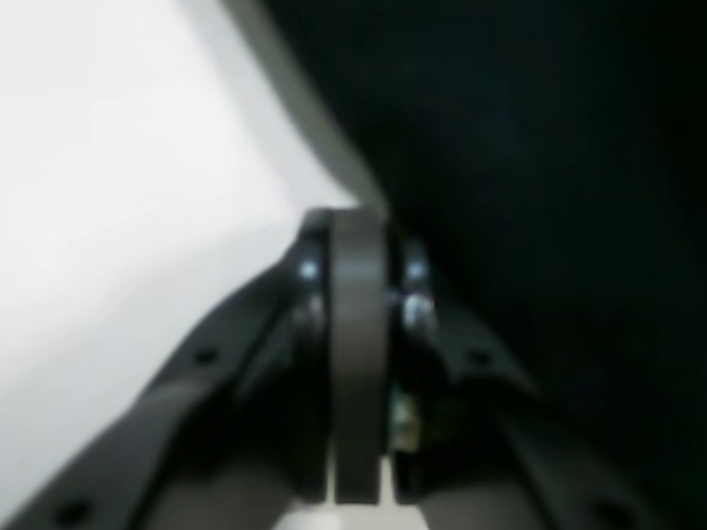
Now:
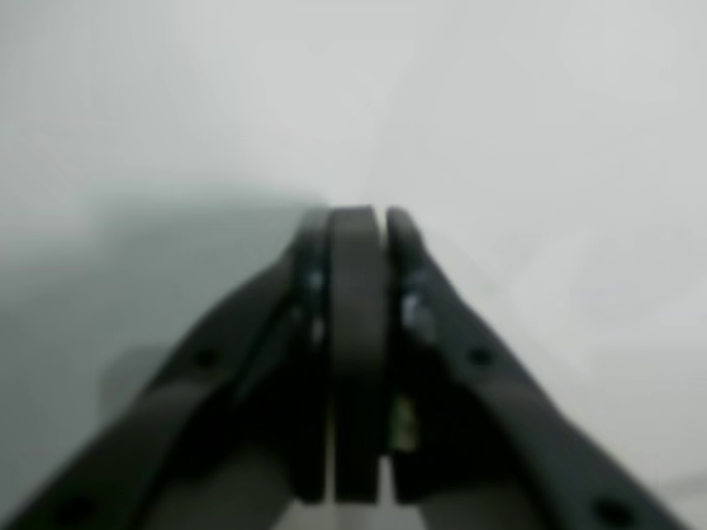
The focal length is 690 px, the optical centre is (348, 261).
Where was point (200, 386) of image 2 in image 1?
on the gripper
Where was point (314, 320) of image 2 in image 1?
on the gripper
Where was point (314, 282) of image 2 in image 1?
on the gripper
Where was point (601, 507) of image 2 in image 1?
on the gripper
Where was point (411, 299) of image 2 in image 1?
on the gripper
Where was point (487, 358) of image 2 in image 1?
on the gripper
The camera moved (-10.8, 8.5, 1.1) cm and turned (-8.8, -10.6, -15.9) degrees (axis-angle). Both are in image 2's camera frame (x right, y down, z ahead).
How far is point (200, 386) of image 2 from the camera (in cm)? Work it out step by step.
Same point in image 1: it moves with the camera, so can't triangulate
Depth by eye ≈ 8.0 cm
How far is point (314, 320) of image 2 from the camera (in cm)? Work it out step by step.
Same point in image 1: it moves with the camera, so can't triangulate
Depth by eye ≈ 9.7 cm
